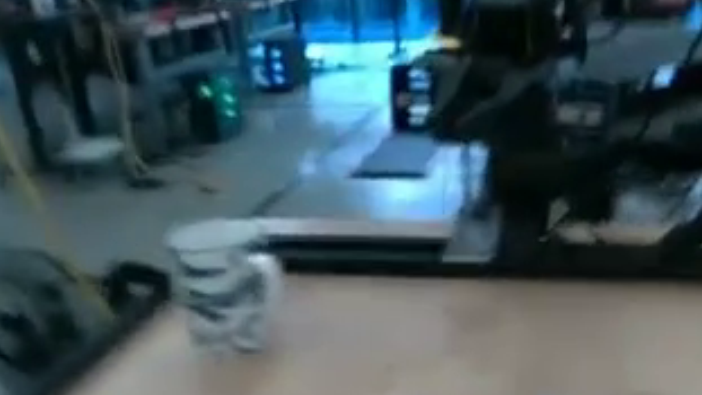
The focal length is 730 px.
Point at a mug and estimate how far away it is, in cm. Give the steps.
Position in the image: (229, 271)
Edge pixels: (214, 222), (248, 351)
Size in the image = √((248 − 214)² + (351 − 222)²) = 133 px
Real size ≈ 11.8 cm
Distance from the camera = focal length × real size / size in the image = 730 × 11.8 / 133 = 64.8 cm
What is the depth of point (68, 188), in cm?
400.4
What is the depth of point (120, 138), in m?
4.125
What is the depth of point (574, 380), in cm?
60.3
